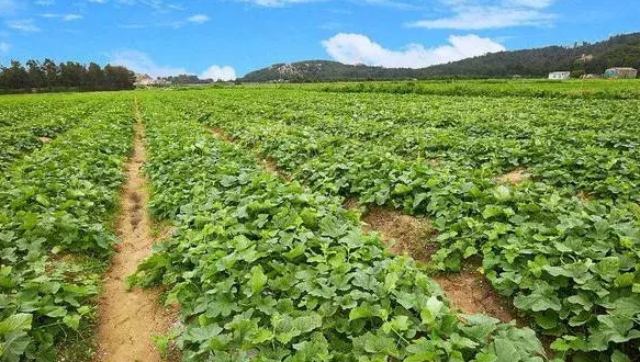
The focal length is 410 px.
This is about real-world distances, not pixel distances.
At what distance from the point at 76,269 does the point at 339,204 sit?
4303 millimetres

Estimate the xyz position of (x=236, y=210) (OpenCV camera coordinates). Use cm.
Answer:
(-138, 48, 683)

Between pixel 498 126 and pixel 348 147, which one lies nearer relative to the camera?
pixel 348 147

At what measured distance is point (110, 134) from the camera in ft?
57.2

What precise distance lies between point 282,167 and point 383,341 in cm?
861

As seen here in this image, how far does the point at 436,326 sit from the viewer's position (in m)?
3.83

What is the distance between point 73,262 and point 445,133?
1136 cm

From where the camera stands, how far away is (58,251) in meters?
6.49

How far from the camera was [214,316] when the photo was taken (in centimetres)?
429

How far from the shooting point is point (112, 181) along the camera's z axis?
11290mm

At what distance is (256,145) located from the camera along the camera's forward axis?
591 inches

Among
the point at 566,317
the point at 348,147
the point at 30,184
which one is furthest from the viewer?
the point at 348,147

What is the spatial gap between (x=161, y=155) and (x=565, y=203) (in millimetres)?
10509

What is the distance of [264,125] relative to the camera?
1820 cm

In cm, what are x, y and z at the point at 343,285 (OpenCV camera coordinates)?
(25, 115, 452)

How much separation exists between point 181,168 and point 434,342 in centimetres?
871

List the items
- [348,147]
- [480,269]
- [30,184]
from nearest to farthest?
[480,269], [30,184], [348,147]

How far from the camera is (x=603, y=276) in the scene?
454 centimetres

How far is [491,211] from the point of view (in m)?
6.39

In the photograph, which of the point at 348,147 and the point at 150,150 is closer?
the point at 348,147

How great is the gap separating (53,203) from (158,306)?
158 inches

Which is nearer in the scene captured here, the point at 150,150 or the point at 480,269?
the point at 480,269

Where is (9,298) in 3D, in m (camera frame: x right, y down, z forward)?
(-3.40, 1.29, 4.50)
